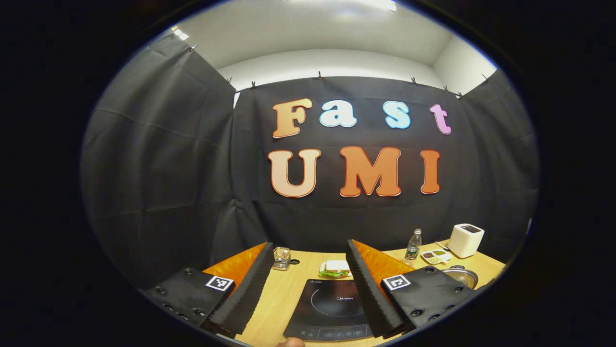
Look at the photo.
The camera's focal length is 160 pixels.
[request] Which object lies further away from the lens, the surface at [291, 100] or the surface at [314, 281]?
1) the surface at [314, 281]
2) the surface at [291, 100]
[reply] 2) the surface at [291, 100]
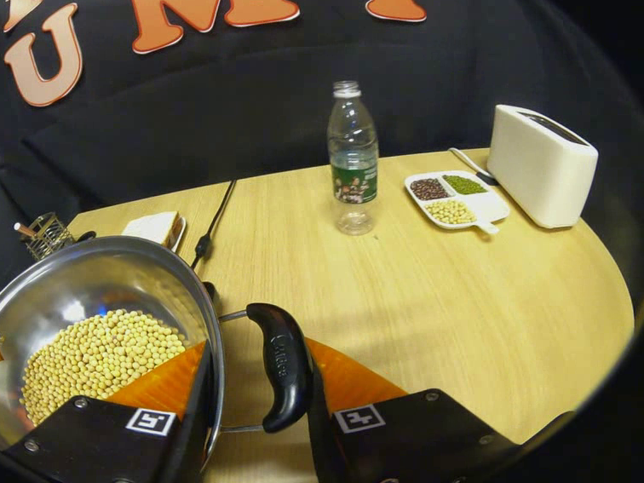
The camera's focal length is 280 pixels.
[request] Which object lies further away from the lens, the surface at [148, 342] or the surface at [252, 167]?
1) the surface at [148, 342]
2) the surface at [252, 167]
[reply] 2) the surface at [252, 167]
